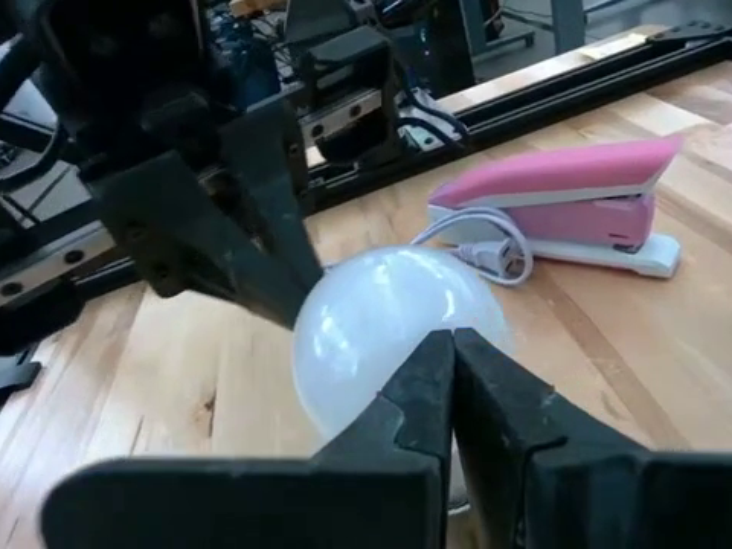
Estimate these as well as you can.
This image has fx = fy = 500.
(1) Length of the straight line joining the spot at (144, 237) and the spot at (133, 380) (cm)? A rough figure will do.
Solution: 23 cm
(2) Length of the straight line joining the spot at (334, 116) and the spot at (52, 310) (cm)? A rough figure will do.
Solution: 13 cm
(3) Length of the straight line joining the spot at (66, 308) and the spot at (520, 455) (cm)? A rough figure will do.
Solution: 18 cm
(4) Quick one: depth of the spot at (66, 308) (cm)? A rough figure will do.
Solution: 19 cm
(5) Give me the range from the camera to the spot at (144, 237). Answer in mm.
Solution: 171 mm
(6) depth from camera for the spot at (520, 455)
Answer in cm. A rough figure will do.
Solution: 6 cm
